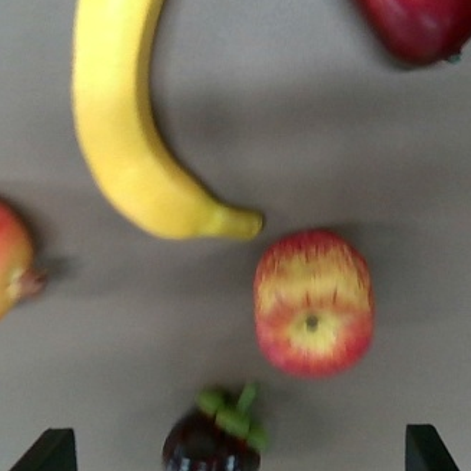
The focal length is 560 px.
How far does the hand have to reach forward to get level with the apple at (311,285)? -> 11.8 cm
Determine whether the banana at (136,172) is within 10 cm of the end-effector fingertips. True or false? -> false
Camera view: the apple at (311,285) left or right of the gripper? -> right
Please tell me how far I should go up or down in the gripper frame to center on the apple at (311,285). -> up 2.3 cm
